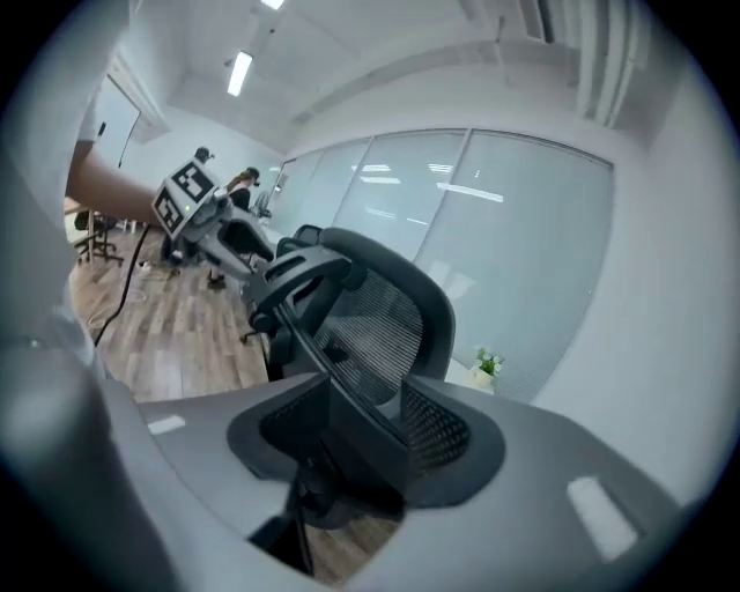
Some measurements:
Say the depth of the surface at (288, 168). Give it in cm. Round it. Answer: 320 centimeters.
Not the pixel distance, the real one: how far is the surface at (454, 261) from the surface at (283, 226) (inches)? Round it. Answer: 112 inches.
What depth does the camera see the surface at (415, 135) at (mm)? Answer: 1274 millimeters.
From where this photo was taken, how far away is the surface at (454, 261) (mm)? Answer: 1032 millimeters.
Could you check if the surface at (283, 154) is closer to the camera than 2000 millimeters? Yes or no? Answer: No.
